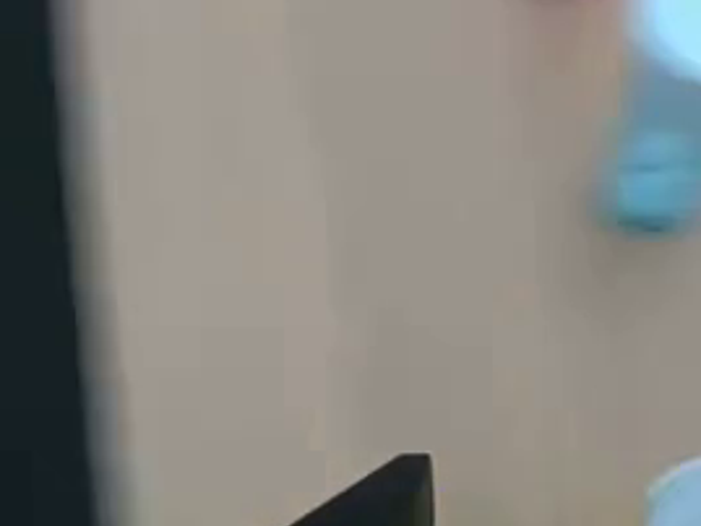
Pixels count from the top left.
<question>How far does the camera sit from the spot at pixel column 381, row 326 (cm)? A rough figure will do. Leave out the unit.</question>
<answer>18</answer>
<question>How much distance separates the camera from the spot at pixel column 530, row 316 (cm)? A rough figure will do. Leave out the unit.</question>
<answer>18</answer>
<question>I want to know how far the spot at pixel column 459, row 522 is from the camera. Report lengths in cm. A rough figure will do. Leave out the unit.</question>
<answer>16</answer>
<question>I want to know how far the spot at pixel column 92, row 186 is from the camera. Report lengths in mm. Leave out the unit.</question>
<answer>200</answer>
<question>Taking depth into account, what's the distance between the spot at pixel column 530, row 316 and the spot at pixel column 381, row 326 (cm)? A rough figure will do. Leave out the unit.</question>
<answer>3</answer>
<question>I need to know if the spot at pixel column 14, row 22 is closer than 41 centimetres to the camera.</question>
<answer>yes</answer>
